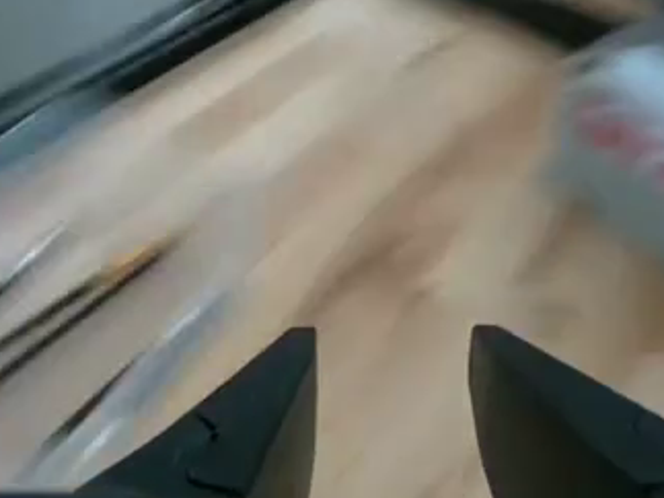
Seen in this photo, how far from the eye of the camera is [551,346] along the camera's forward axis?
397mm

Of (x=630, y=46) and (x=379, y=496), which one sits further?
(x=630, y=46)

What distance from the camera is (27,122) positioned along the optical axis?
1.501ft

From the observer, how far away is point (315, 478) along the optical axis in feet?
1.055

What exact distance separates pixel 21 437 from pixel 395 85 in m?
0.385

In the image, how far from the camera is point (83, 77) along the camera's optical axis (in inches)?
19.63

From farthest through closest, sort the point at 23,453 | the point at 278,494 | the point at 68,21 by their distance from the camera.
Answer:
the point at 68,21
the point at 23,453
the point at 278,494

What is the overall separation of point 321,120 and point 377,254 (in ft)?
0.451

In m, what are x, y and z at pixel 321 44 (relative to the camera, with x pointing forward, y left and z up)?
(0.585, 0.009, 0.181)

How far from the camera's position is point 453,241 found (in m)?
0.445

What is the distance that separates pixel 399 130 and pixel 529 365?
1.448 feet

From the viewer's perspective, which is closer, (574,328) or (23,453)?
(23,453)

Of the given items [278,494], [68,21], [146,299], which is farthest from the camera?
[68,21]

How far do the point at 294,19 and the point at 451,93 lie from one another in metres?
0.165

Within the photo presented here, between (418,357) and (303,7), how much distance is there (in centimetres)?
38.5

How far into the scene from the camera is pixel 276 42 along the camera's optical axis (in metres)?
0.580

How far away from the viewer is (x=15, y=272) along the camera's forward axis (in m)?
0.376

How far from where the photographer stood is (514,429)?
0.087 metres

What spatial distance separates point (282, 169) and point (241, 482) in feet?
1.382

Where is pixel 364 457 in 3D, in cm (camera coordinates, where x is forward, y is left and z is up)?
(33.1, -1.6, -10.3)

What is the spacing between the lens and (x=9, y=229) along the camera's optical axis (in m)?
0.396

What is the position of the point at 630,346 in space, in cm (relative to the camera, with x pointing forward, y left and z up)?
(40.3, -18.1, -5.9)

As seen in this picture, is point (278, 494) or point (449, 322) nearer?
point (278, 494)
